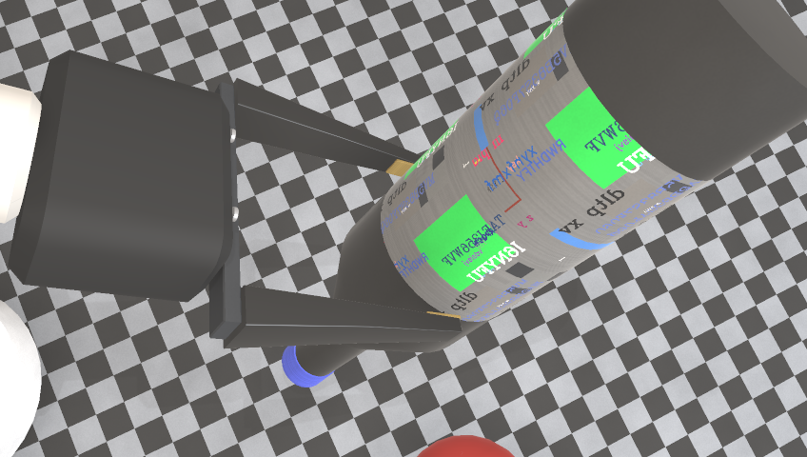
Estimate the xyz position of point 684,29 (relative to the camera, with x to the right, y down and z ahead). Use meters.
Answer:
(0.075, -0.053, 0.166)

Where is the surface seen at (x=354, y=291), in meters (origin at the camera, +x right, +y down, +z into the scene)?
(-0.022, 0.028, 0.281)

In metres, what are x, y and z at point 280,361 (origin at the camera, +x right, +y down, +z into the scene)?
(-0.080, 0.086, 0.404)

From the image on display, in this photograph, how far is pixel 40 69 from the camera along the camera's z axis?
1.394 feet

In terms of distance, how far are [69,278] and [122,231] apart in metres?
0.03

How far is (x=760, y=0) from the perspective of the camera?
196 millimetres

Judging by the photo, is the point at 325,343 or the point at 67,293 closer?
the point at 325,343

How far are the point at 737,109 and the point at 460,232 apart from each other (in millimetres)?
100

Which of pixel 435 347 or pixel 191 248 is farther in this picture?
pixel 435 347

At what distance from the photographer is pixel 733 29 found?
6.30 inches

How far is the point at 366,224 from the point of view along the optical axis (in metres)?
0.28

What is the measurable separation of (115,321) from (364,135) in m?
0.23

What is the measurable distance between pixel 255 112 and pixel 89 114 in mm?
70

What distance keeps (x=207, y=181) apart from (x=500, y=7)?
33.1cm

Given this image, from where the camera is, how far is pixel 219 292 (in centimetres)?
20.4

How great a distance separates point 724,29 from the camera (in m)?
0.16

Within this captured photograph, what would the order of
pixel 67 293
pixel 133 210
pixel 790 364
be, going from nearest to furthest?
pixel 133 210 < pixel 67 293 < pixel 790 364

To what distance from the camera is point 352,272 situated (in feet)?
0.92

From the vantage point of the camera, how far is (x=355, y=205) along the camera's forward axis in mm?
427

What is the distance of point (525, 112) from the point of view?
0.673 ft

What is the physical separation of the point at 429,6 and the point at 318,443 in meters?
0.32

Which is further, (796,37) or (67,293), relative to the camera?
(67,293)

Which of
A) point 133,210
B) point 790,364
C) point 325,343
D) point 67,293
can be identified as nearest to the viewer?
point 133,210
